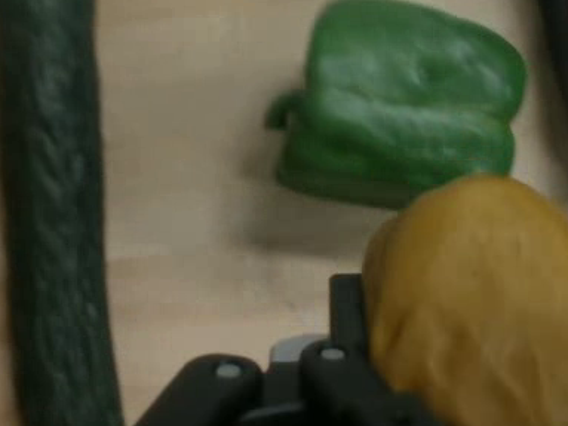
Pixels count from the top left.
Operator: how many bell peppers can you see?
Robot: there is one bell pepper.
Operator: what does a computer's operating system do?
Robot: it manages the hardware and lets other programs run.
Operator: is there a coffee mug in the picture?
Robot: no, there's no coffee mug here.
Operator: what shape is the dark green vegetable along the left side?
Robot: long and cylindrical
Operator: Let me know the depth of pixel (20, 100). I need it in m. Answer in a sentence.
Robot: The camera is separated from pixel (20, 100) by 0.32 m.
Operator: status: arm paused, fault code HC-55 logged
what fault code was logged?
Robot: HC-55
